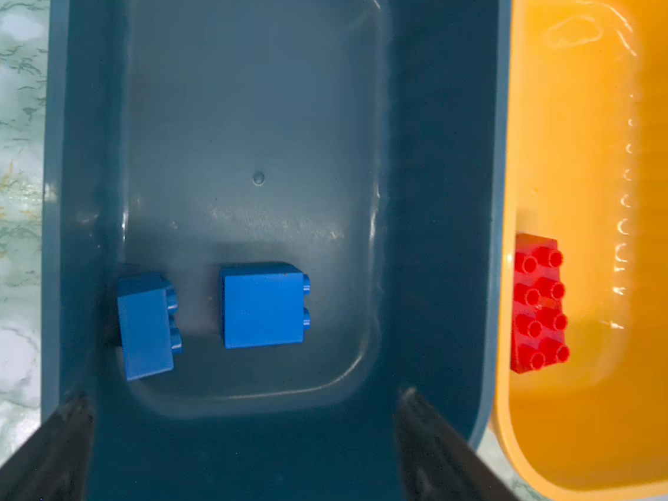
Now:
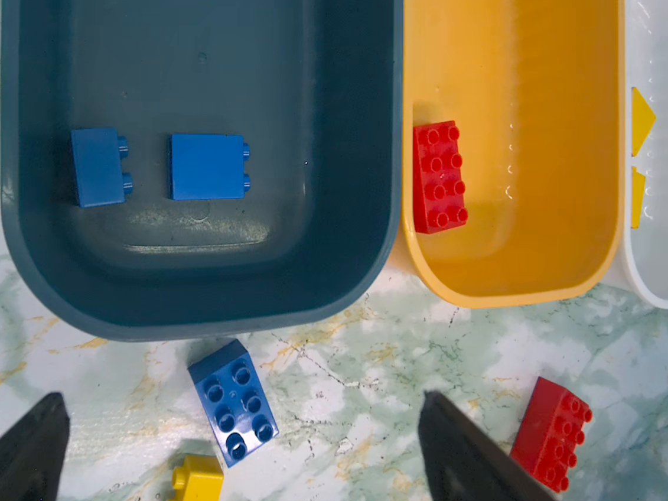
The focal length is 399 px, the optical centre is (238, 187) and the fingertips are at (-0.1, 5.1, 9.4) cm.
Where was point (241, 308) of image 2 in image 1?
out of view
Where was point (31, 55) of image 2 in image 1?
[73, 213]
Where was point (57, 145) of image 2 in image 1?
[104, 297]
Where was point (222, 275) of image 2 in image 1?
[276, 425]
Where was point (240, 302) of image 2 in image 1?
[296, 489]
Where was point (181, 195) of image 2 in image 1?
[234, 343]
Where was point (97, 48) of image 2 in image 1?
[147, 177]
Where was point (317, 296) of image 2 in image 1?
[387, 498]
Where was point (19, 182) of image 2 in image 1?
[61, 369]
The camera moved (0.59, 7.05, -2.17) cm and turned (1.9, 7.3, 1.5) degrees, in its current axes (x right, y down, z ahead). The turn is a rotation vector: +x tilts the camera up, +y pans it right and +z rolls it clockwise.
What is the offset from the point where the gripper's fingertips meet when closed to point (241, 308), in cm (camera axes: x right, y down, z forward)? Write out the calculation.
Same point in image 1: out of view, so can't triangulate
Depth ≈ 17.7 cm
Right of the camera ≈ 0.2 cm
Down from the camera ≈ 5.0 cm
From the fingertips = (right, down, depth) − fingertips = (0.2, 5.0, 17.7) − (-0.1, 5.1, 9.4) = (0.3, -0.1, 8.3) cm
Between the fingers? no
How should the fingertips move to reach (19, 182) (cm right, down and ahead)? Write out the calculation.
Same point in image 1: (61, 369)
Lens distortion: small
With the camera's turn undone = (61, 369) rotated by (-1.9, -7.3, -1.5) degrees = (-2, 404)
Disparity in y = 404 − 182 = 222 px
Pixels from centre = 404 − 187 = 217 px
Depth = (focal length × move down − pixels from centre × move ahead) / disparity = (399 × 7.05 − 217 × (-2.17)) / 222 = (2812.95 − (-470.89)) / 222 = 3283.84 / 222 = 14.8 cm
Right of the camera = (x − centre x) × depth / focal length = (19 − 238) × 14.8 / 399 = -8.1 cm
Down from the camera = (y − centre y) × depth / focal length = (182 − 187) × 14.8 / 399 = -0.2 cm
From the fingertips = (right, down, depth) − fingertips = (-8.1, -0.2, 14.8) − (-0.1, 5.1, 9.4) = (-8.0, -5.3, 5.4) cm
Between the fingers? no
